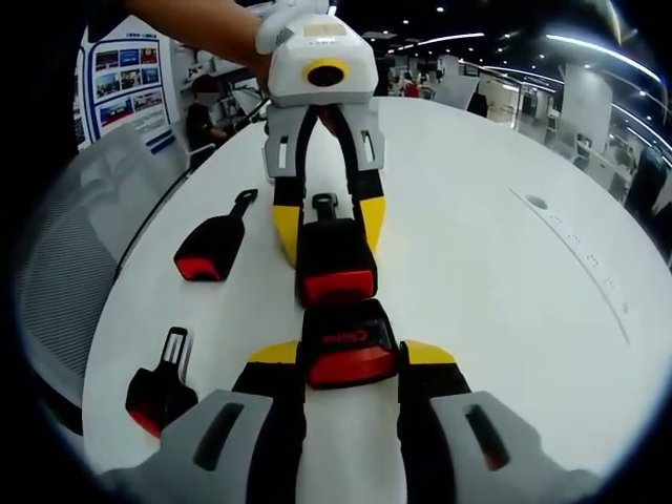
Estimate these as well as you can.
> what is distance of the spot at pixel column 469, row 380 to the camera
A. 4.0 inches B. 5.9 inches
A
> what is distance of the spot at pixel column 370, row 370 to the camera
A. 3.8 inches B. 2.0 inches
A
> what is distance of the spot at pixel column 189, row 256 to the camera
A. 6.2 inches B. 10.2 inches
A
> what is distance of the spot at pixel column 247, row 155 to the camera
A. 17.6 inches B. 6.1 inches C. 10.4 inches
A
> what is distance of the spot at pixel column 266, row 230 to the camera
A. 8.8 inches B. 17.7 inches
A
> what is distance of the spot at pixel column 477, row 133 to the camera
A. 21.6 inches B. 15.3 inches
A
